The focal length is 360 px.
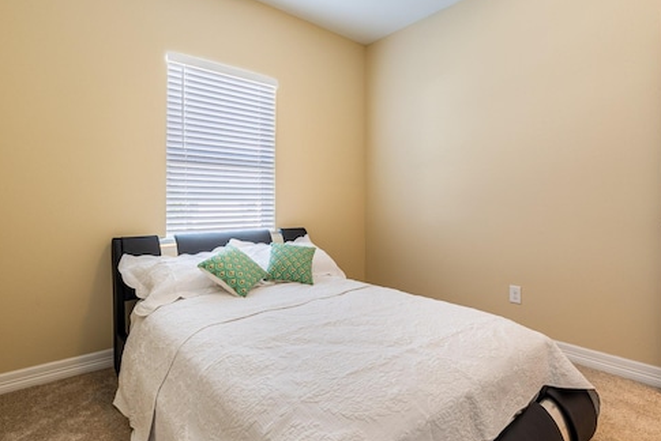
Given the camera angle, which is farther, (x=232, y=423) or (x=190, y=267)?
(x=190, y=267)

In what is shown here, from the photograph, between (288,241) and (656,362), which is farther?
(288,241)

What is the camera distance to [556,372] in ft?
4.82

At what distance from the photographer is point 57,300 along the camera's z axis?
2.26m

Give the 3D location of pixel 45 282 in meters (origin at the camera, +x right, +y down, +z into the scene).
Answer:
(-1.70, 0.37, 2.21)

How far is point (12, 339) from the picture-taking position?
2.14 m

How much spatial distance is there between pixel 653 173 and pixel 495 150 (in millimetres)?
956

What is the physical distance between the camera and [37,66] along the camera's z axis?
2.13 m

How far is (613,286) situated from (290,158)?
8.36 feet

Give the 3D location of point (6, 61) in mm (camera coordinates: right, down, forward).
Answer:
(-1808, -891, 2049)

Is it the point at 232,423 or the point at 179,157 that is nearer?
the point at 232,423

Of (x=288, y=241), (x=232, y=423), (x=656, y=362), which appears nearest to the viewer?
(x=232, y=423)

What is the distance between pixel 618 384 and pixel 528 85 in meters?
2.01

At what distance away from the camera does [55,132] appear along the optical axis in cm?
219

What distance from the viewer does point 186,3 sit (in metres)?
2.62

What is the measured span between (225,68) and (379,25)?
1.51m

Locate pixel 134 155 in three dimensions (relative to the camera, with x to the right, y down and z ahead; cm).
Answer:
(-132, -44, 247)

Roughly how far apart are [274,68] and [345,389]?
109 inches

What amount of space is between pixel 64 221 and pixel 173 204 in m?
0.64

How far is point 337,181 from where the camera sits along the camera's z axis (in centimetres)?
357

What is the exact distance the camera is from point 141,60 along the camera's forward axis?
2.46 m

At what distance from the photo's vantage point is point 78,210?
2.28 m

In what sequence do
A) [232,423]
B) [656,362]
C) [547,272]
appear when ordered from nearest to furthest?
[232,423], [656,362], [547,272]
